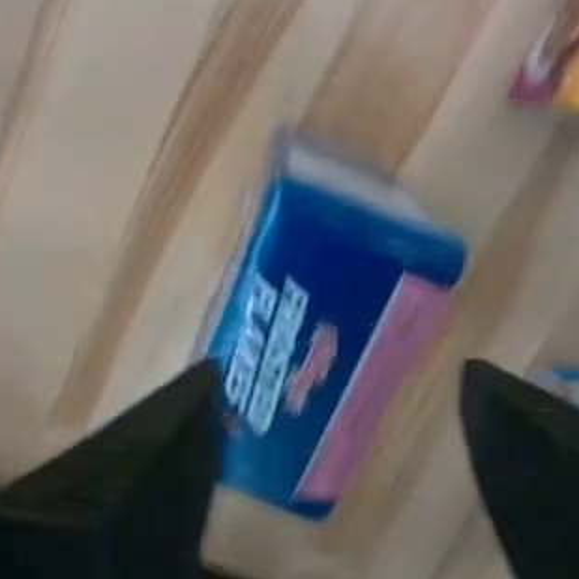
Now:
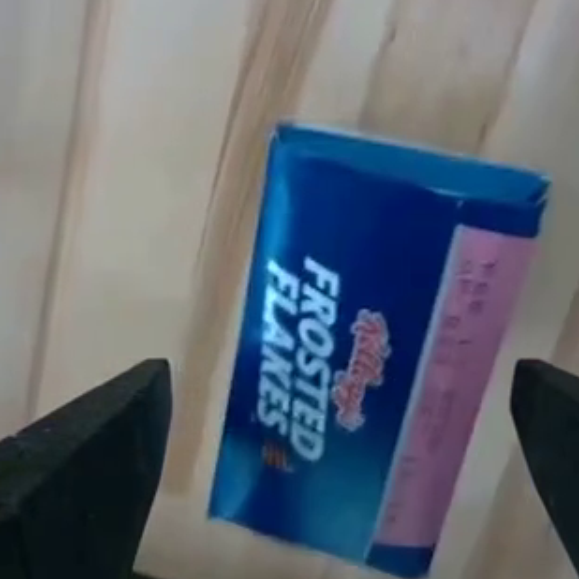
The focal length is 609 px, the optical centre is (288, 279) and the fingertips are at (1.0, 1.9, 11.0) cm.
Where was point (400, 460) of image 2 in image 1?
[326, 438]
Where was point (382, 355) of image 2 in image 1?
[329, 360]
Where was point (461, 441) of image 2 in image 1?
[369, 431]
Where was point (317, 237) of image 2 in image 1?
[297, 264]
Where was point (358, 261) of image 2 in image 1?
[325, 288]
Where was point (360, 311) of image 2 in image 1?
[319, 325]
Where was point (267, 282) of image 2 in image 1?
[250, 288]
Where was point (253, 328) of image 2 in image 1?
[234, 322]
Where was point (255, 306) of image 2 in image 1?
[237, 304]
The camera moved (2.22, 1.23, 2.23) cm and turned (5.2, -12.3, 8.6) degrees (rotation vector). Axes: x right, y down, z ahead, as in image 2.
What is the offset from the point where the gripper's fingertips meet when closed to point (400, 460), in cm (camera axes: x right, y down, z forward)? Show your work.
In image 1: (326, 438)
Lens distortion: small
Corrected for the turn = (326, 438) rotated by (-5.2, 12.3, -8.6) degrees = (494, 489)
Disparity in x = 494 - 400 = 94 px
Pixels from centre = 494 - 288 = 206 px
Depth = (focal length * move right - pixels from centre * move ahead) / disparity = (609 * 2.22 - 206 * 2.23) / 94 = (1351.98 - 459.38) / 94 = 892.6 / 94 = 9.5 cm
Right of the camera = (x - centre x) * depth / focal length = (400 - 288) * 9.5 / 609 = 1.7 cm
Down from the camera = (y - centre y) * depth / focal length = (460 - 279) * 9.5 / 609 = 2.8 cm
From the fingertips = (right, down, depth) - fingertips = (1.7, 2.8, 9.5) - (1.0, 1.9, 11.0) = (0.7, 0.9, -1.5) cm
Between the fingers? yes
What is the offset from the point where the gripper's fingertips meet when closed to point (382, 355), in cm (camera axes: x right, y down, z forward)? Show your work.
In image 1: (329, 360)
Lens distortion: small
Corrected for the turn = (329, 360) rotated by (-5.2, 12.3, -8.6) degrees = (483, 404)
Disparity in x = 483 - 382 = 101 px
Pixels from centre = 483 - 288 = 195 px
Depth = (focal length * move right - pixels from centre * move ahead) / disparity = (609 * 2.22 - 195 * 2.23) / 101 = (1351.98 - 434.85) / 101 = 917.13 / 101 = 9.1 cm
Right of the camera = (x - centre x) * depth / focal length = (382 - 288) * 9.1 / 609 = 1.4 cm
Down from the camera = (y - centre y) * depth / focal length = (355 - 279) * 9.1 / 609 = 1.1 cm
From the fingertips = (right, down, depth) - fingertips = (1.4, 1.1, 9.1) - (1.0, 1.9, 11.0) = (0.4, -0.8, -1.9) cm
Between the fingers? maybe
